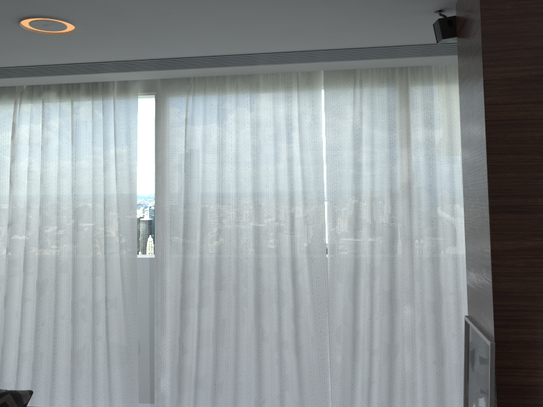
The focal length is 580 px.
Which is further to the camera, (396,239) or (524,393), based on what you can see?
(396,239)

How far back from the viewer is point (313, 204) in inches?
150

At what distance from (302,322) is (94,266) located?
148 centimetres

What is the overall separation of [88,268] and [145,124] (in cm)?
108

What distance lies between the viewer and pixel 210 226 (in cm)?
393

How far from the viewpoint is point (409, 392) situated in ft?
12.1

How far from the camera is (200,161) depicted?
394 centimetres

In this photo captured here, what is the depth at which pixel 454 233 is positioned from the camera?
144 inches

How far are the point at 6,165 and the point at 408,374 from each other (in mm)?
3100

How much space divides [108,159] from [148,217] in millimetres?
487

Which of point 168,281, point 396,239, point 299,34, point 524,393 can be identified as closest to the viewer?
point 524,393

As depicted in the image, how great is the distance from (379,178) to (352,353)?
1117mm

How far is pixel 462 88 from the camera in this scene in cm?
242

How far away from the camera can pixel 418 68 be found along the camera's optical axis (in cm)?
372

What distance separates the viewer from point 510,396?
6.58 feet

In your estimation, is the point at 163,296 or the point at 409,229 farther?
the point at 163,296

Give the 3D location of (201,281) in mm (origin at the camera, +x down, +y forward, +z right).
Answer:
(508, 3887, -463)

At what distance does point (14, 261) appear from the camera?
414cm

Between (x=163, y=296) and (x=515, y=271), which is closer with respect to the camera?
(x=515, y=271)

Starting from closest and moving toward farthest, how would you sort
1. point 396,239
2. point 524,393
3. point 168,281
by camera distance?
point 524,393 → point 396,239 → point 168,281

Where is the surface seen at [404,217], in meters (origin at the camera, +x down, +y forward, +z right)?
(0.09, 3.73, 0.85)

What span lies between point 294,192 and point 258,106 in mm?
615

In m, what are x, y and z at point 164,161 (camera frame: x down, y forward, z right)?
(-0.29, 3.95, -0.73)
